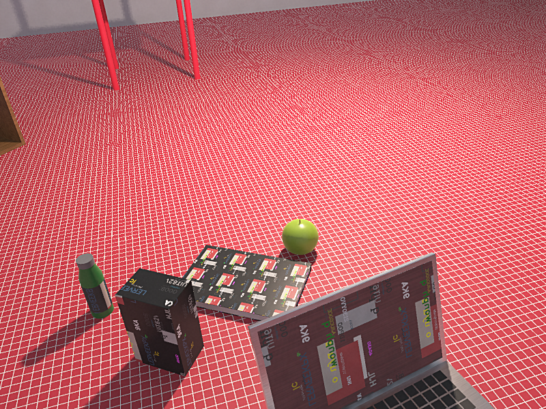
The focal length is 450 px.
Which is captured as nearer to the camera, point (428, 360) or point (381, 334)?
point (381, 334)

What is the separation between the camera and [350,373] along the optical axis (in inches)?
25.80

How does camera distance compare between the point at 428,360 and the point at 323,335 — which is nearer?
the point at 323,335

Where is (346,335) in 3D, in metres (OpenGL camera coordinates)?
(0.105, -0.189, -0.641)

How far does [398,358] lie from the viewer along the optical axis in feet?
2.26

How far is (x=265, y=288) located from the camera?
88.7cm

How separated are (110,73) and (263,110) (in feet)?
2.57

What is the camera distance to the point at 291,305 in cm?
84.5

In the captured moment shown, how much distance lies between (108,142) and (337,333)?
1215 millimetres

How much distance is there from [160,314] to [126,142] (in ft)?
3.35

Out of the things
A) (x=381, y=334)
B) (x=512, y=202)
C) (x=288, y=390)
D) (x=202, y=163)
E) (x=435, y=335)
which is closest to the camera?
(x=288, y=390)

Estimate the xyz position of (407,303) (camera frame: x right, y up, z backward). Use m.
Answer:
(0.205, -0.151, -0.679)

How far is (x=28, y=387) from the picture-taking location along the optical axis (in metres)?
0.74

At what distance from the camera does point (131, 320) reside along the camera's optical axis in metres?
0.71

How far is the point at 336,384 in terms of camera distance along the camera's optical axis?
648mm

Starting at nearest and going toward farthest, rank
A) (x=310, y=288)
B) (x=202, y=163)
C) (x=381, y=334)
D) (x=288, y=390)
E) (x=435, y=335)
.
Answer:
(x=288, y=390) → (x=381, y=334) → (x=435, y=335) → (x=310, y=288) → (x=202, y=163)

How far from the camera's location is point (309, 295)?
35.03 inches

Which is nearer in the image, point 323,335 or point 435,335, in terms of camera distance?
point 323,335

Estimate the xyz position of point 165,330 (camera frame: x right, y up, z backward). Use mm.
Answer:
(-167, -196, -692)

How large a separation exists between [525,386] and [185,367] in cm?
54.3

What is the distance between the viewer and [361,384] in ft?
2.19

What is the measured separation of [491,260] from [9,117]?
1.54 m

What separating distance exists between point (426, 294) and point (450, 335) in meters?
0.15
